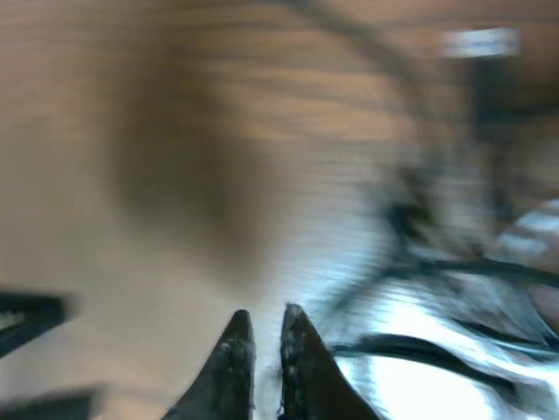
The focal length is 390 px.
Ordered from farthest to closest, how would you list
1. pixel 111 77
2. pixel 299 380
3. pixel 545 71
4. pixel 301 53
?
pixel 111 77 → pixel 301 53 → pixel 545 71 → pixel 299 380

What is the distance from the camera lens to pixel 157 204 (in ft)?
0.83

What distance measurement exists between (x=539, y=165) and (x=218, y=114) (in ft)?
0.51

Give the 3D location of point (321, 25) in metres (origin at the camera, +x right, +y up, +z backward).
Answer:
(0.020, 0.088, -0.188)

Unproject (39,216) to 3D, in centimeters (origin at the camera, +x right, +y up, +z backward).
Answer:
(-20.7, -0.6, -32.3)

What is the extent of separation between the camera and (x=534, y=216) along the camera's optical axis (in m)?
0.15

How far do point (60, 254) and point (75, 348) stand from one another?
0.08 m

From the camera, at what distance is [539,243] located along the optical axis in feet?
0.51

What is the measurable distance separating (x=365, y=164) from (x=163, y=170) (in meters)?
0.13

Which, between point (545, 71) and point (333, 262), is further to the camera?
point (333, 262)

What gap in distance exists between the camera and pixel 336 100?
18.8 cm

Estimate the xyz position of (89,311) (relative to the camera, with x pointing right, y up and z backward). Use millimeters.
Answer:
(-149, -80, -299)

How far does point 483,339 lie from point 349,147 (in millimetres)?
100

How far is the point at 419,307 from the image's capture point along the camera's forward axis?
0.583 ft

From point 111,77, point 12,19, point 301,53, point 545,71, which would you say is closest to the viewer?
point 545,71

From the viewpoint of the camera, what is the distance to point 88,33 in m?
0.27

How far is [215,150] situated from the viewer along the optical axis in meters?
0.23

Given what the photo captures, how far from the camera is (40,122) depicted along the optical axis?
31.0 centimetres

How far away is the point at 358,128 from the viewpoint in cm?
18.4

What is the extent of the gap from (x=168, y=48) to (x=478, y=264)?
206mm

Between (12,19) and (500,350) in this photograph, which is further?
(12,19)

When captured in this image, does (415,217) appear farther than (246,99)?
No

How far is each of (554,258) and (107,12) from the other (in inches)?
11.41
